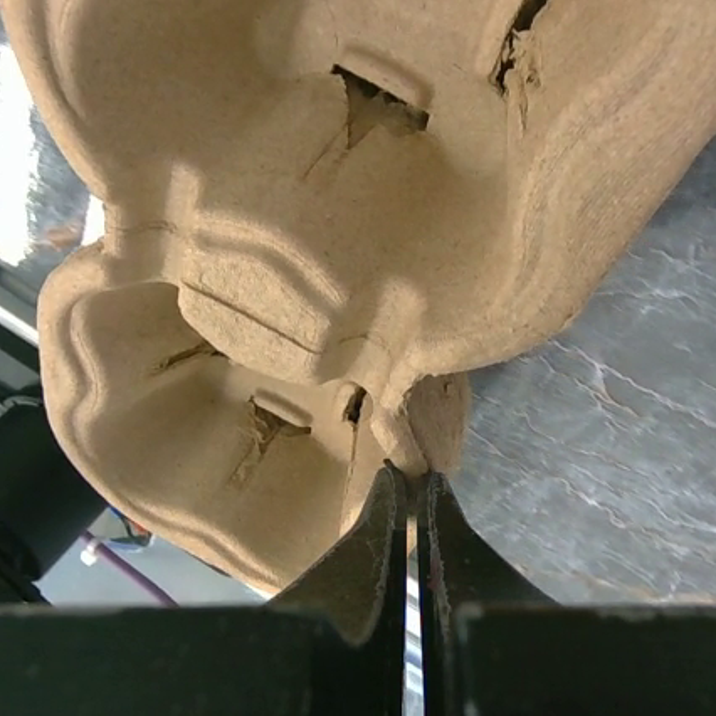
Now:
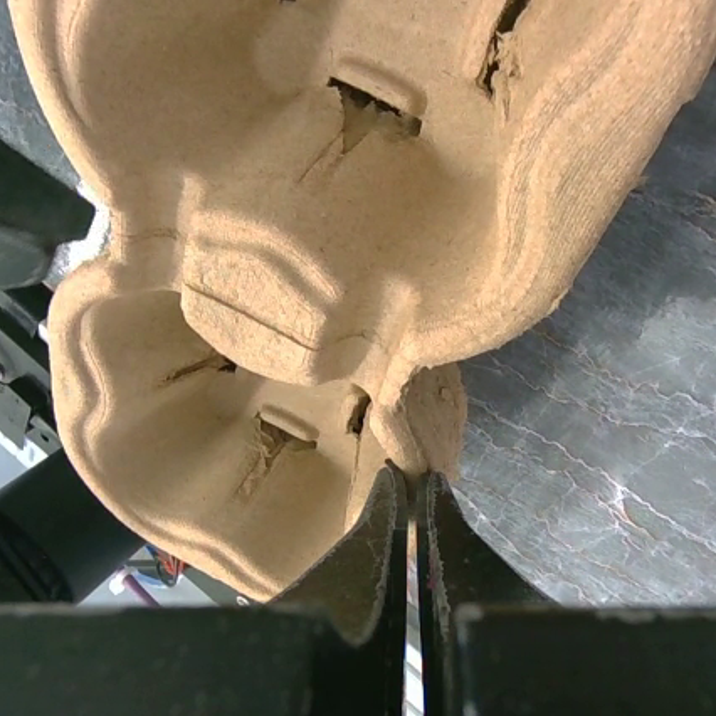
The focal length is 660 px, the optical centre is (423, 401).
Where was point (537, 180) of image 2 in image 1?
moved
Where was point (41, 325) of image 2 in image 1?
out of view
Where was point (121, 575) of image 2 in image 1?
[92, 544]
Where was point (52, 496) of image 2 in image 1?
[0, 462]
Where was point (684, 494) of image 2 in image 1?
[666, 363]
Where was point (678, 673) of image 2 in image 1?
on the gripper
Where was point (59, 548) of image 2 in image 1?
[16, 515]
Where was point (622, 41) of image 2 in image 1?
moved
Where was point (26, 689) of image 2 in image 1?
on the gripper
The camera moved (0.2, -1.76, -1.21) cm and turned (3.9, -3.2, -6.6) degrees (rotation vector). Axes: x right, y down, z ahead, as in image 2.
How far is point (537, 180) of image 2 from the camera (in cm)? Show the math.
Same point in image 1: it moved, so can't triangulate
Estimated depth ≈ 9.2 cm
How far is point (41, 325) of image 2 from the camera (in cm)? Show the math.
Same point in image 1: out of view, so can't triangulate
Estimated depth ≈ 30.9 cm
